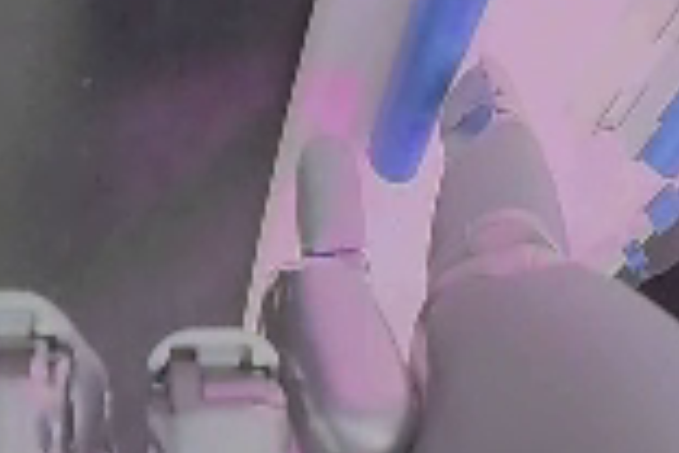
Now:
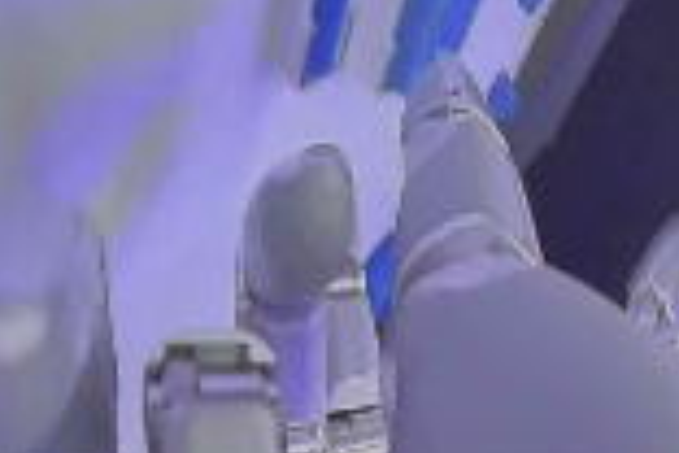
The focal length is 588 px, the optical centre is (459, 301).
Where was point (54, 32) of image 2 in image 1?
[481, 3]
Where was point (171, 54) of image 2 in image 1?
[527, 55]
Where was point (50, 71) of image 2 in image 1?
[466, 27]
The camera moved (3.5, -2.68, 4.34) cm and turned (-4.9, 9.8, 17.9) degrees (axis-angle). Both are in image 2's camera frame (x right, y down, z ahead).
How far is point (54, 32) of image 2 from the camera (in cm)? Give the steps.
Match in image 1: (481, 3)
Lens distortion: too large to triangulate
Depth ≈ 8.6 cm
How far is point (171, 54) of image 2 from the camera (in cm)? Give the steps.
Match in image 1: (527, 55)
Lens distortion: too large to triangulate
Depth ≈ 11.7 cm
